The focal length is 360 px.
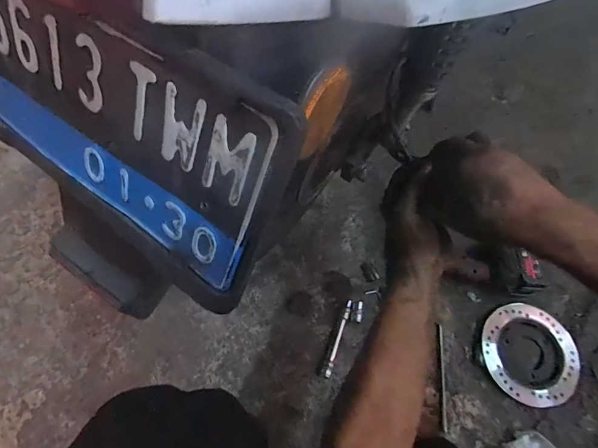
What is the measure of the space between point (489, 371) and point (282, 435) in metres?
0.374

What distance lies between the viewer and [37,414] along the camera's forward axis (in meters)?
0.584

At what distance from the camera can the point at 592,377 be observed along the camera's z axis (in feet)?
2.111

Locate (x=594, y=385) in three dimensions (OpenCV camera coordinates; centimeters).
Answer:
(49.6, 27.3, 63.6)

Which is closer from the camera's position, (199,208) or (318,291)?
(199,208)

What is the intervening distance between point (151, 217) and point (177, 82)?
8.8 centimetres

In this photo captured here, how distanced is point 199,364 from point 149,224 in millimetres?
488

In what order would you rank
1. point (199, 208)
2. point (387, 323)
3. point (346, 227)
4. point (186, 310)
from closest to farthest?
point (199, 208), point (387, 323), point (186, 310), point (346, 227)

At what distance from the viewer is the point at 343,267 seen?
2.427 feet

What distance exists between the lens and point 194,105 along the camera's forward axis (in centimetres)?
16.9

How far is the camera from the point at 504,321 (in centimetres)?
68.4

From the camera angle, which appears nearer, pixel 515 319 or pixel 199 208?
pixel 199 208

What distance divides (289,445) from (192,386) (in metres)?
0.189

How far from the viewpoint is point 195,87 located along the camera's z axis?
0.538 ft

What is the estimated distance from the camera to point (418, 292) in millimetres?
389

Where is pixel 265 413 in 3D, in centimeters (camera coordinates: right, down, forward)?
(-5.7, 31.7, 60.3)

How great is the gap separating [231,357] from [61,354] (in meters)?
0.307

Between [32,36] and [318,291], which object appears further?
[318,291]

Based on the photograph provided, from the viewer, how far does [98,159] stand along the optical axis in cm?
22.1

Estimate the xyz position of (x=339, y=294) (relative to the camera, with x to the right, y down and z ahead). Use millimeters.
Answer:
(77, 137, 707)

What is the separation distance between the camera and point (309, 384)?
0.620m

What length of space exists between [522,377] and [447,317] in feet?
0.485

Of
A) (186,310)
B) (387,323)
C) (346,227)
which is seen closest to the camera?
(387,323)
